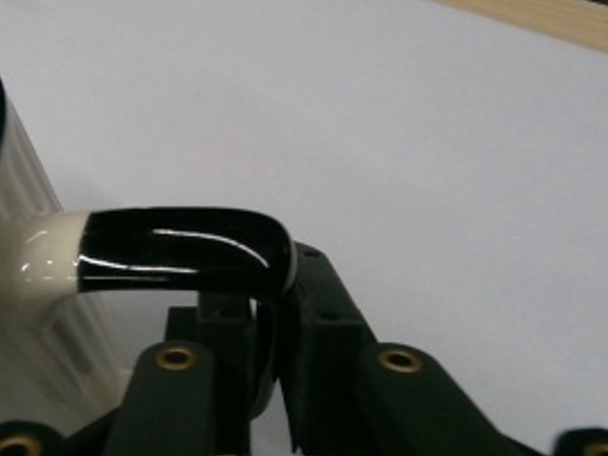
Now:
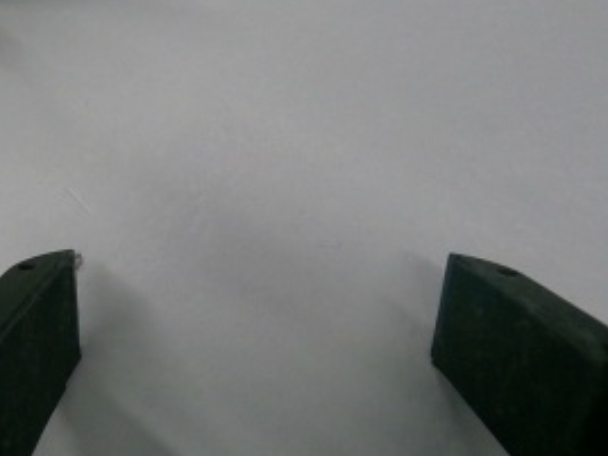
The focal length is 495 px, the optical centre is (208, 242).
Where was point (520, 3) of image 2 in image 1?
out of view
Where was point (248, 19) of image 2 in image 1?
[440, 215]
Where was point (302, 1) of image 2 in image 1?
[490, 197]
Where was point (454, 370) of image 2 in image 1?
on the gripper
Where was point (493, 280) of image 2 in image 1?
on the gripper
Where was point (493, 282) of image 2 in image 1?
on the gripper
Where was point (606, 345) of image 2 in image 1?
on the gripper
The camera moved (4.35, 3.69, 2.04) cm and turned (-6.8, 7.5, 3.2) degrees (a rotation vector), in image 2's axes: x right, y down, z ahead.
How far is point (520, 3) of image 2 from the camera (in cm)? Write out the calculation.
Match in image 1: out of view, so can't triangulate
Depth by eye ≈ 16.0 cm
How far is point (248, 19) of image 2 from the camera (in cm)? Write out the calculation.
Match in image 1: (440, 215)
Lens distortion: small
Corrected for the turn = (440, 215) rotated by (6.8, -7.5, -3.2) degrees = (364, 147)
Disparity in y = 147 - 19 = 128 px
Pixels from centre = 147 - 242 = -95 px
Depth = (focal length * move down - pixels from centre * move ahead) / disparity = (495 * 3.69 - (-95) * 2.04) / 128 = (1826.55 - (-193.8)) / 128 = 2020.35 / 128 = 15.8 cm
